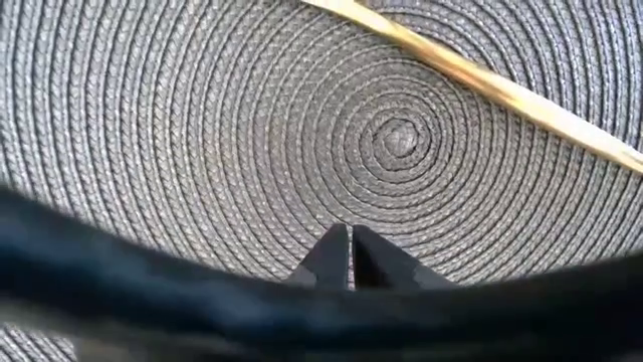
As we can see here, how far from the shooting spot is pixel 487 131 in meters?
0.121

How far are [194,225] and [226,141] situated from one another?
0.033 m

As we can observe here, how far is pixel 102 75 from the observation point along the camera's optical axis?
105mm

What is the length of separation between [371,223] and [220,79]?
2.92 inches

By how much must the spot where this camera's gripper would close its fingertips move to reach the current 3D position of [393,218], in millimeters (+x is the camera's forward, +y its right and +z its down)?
(14, 16, -6)

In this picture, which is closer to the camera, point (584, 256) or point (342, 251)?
point (342, 251)

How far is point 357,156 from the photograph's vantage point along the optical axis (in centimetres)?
11.7

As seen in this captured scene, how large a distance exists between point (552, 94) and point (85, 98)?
164 millimetres

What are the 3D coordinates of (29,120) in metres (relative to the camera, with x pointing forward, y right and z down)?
(0.105, -0.096, -0.021)

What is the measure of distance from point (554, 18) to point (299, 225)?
0.387 feet

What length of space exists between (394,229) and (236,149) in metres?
0.065

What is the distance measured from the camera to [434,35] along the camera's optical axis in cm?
11.2

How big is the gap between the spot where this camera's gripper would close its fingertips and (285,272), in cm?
3.2

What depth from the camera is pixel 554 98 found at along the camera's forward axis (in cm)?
12.1

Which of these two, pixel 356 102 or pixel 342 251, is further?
pixel 356 102

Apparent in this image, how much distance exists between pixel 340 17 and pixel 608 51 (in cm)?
10.1

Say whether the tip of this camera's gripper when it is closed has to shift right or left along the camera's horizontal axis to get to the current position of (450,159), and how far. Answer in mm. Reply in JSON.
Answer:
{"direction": "right", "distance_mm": 37}

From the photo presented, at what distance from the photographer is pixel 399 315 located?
6.3 cm

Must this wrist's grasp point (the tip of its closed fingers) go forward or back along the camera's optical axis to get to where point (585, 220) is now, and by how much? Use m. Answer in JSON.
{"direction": "forward", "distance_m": 0.023}

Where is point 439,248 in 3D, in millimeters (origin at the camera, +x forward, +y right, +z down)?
(129, 46, 25)

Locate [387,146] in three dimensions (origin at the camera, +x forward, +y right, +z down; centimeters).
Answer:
(11.8, 2.3, -1.4)

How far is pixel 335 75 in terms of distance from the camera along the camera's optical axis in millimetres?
112

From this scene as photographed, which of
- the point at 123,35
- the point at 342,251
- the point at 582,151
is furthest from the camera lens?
the point at 582,151

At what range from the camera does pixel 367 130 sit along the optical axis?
116mm

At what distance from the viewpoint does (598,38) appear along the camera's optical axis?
0.118 meters

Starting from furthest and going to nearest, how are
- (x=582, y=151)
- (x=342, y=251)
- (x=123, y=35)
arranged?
1. (x=582, y=151)
2. (x=123, y=35)
3. (x=342, y=251)
